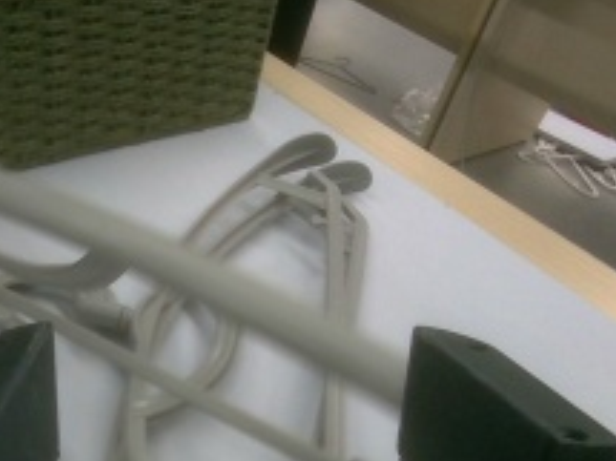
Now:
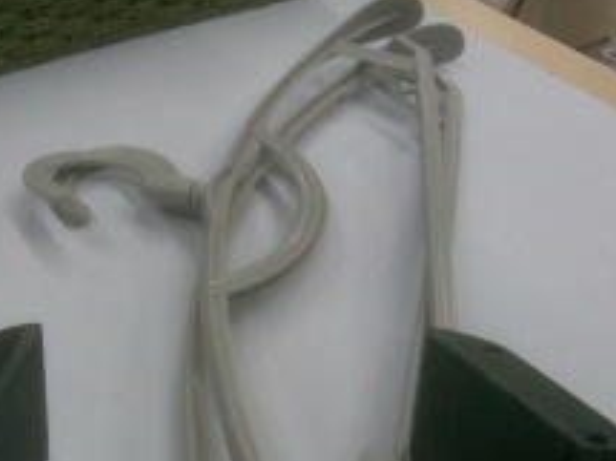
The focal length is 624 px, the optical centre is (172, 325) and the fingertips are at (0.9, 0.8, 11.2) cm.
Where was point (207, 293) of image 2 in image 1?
[128, 415]
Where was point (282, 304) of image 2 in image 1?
[196, 424]
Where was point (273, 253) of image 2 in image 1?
[192, 375]
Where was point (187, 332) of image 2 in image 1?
[108, 453]
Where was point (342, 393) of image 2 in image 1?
out of view
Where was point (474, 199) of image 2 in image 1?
[372, 323]
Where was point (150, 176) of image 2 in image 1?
[84, 300]
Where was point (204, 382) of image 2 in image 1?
out of view
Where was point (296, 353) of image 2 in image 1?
out of view
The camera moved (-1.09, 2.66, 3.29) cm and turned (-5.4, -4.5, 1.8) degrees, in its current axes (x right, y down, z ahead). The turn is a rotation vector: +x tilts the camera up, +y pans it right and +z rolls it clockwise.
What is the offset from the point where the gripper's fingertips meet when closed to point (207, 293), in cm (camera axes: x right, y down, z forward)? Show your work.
Same point in image 1: (128, 415)
Lens distortion: small
Corrected for the turn = (128, 415) rotated by (5.4, 4.5, -1.8) degrees = (179, 356)
Shift in y = 356 - 293 = 63 px
Pixels from centre = 356 - 325 = 31 px
Depth = (focal length · move down - pixels from centre · move ahead) / shift = (624 · 2.66 - 31 · 3.29) / 63 = (1659.84 - 101.99) / 63 = 1557.85 / 63 = 24.7 cm
Right of the camera = (x - centre x) · depth / focal length = (207 - 172) · 24.7 / 624 = 1.4 cm
Down from the camera = (y - centre y) · depth / focal length = (293 - 325) · 24.7 / 624 = -1.3 cm
From the fingertips = (right, down, depth) - fingertips = (1.4, -1.3, 24.7) - (0.9, 0.8, 11.2) = (0.5, -2.1, 13.5) cm
If I closed now, would that point be between the fingertips? no
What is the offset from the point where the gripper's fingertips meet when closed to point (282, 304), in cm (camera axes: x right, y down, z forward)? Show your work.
Same point in image 1: (196, 424)
Lens distortion: small
Corrected for the turn = (196, 424) rotated by (5.4, 4.5, -1.8) degrees = (247, 363)
Shift in y = 363 - 304 = 59 px
Pixels from centre = 363 - 325 = 38 px
Depth = (focal length · move down - pixels from centre · move ahead) / shift = (624 · 2.66 - 38 · 3.29) / 59 = (1659.84 - 125.02) / 59 = 1534.82 / 59 = 26.0 cm
Right of the camera = (x - centre x) · depth / focal length = (282 - 172) · 26.0 / 624 = 4.6 cm
Down from the camera = (y - centre y) · depth / focal length = (304 - 325) · 26.0 / 624 = -0.9 cm
From the fingertips = (right, down, depth) - fingertips = (4.6, -0.9, 26.0) - (0.9, 0.8, 11.2) = (3.7, -1.7, 14.8) cm
If I closed now, would that point be between the fingertips? no
